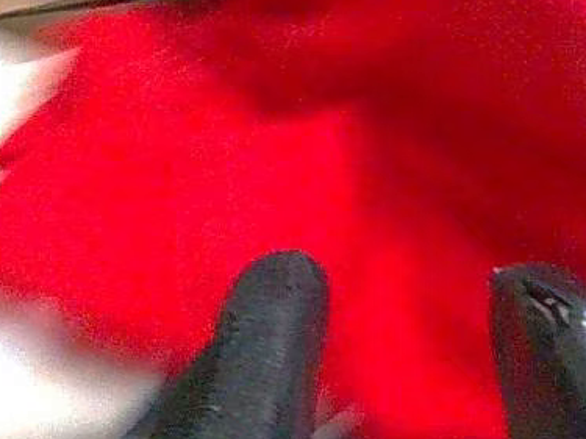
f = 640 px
Taking the surface at (x=302, y=353) as the closer one, how much farther is the surface at (x=446, y=185)?
~10.9cm
If you measured straight from the surface at (x=302, y=353) to the surface at (x=403, y=300) with a ruler, what would you get?
~11.3cm
What's the camera's distance to the surface at (x=318, y=155)?
~21.3cm
Find the depth of the surface at (x=338, y=222).
~19.7cm
please estimate depth for the surface at (x=453, y=194)
~18.0cm
Estimate the distance that separates the surface at (x=318, y=155) and the surface at (x=427, y=150).
~4.1cm
Find the distance between the surface at (x=403, y=300) and the camera.
~18.0cm
What's the spatial distance between the surface at (x=338, y=222) and the surface at (x=446, y=185)?
~3.5cm
